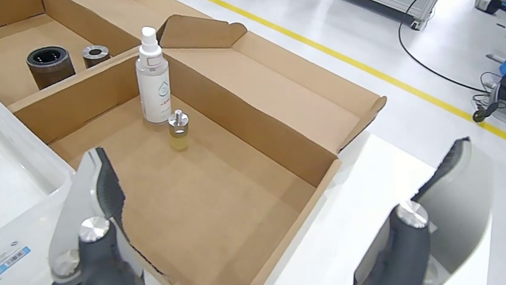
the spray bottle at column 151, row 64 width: 0.038 m.
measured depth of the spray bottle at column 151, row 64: 0.354 m.
